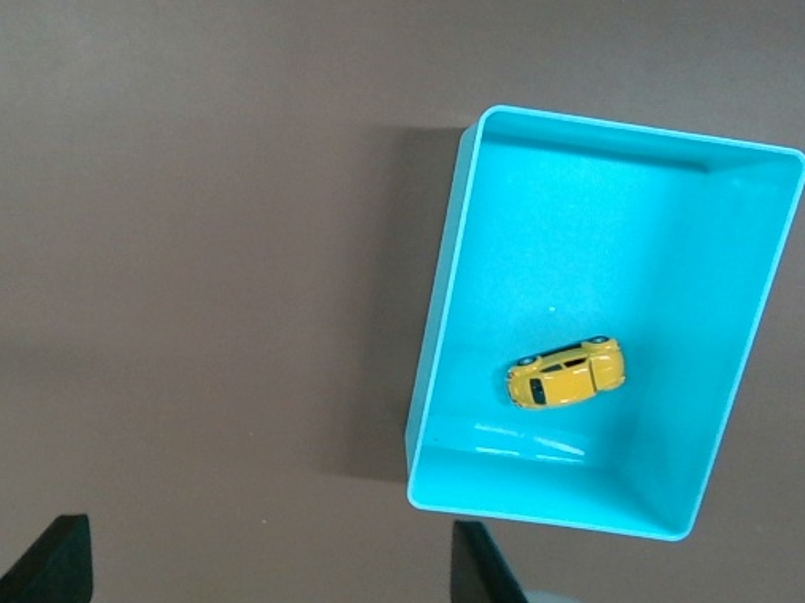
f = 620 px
(1) To aim straight at the bin at (441, 322), how far up or down in the gripper's frame should the gripper travel? Roughly is fine.
Solution: Up by 15 mm.
(2) Determine if the end effector, advanced 150 mm along its pointing direction, would still be short of the bin at (441, 322).
Solution: Yes.
(3) Sideways adjustment for the bin at (441, 322)? Roughly is fine.
Solution: Right by 107 mm.
